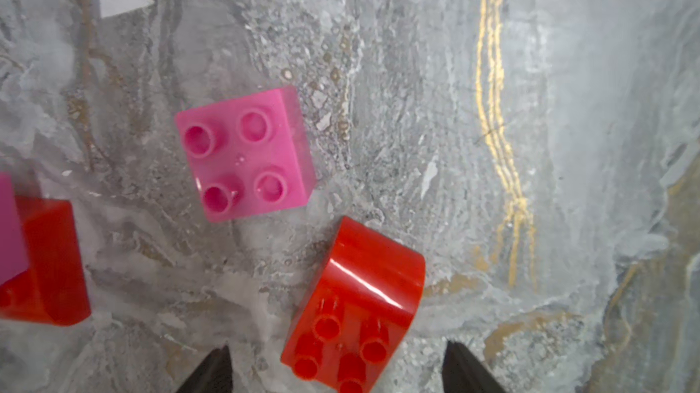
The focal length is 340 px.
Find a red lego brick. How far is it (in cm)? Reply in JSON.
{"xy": [358, 311], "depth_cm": 9.9}
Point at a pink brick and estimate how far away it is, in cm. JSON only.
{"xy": [245, 145], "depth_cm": 9.2}
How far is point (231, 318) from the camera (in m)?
0.130
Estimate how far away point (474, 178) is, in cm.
10.7
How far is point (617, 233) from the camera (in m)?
0.107
